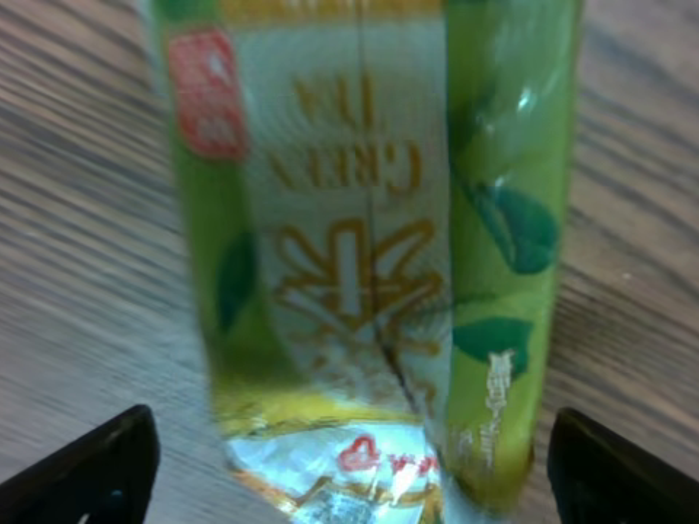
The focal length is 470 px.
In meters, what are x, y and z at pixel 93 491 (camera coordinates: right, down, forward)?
(-0.039, 0.035, 0.072)

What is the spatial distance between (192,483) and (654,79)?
0.146 metres

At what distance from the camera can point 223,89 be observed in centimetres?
8.6

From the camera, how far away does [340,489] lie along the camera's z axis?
0.099 metres

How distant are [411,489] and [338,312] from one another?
4.1cm

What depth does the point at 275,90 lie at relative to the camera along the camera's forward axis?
0.280 feet

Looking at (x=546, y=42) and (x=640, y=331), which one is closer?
(x=546, y=42)

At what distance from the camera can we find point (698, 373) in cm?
11.2

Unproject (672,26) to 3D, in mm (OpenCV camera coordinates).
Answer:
(62, -45, 89)

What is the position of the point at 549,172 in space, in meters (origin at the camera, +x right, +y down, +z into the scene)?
(0.040, -0.018, 0.095)

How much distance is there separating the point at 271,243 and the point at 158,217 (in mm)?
31

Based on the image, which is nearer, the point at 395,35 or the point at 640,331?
the point at 395,35

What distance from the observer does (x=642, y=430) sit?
0.117 metres

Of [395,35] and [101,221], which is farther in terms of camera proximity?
[101,221]

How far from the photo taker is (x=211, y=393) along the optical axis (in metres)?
0.119

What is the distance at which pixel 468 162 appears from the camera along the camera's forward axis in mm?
90

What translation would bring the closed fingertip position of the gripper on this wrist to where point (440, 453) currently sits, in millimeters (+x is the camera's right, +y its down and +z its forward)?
(18, 4, 1)

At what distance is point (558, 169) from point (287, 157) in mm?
55

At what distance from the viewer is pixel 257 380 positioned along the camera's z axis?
0.316 ft

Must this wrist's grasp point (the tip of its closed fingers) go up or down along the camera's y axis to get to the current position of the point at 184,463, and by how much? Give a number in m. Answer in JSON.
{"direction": "down", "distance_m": 0.020}

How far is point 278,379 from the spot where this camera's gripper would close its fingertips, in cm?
1.8

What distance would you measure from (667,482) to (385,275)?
0.053 meters

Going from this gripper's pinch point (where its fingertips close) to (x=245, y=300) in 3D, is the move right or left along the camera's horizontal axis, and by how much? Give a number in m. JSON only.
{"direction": "left", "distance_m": 0.021}

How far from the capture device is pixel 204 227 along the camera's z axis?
99mm

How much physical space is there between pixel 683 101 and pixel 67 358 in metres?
0.150
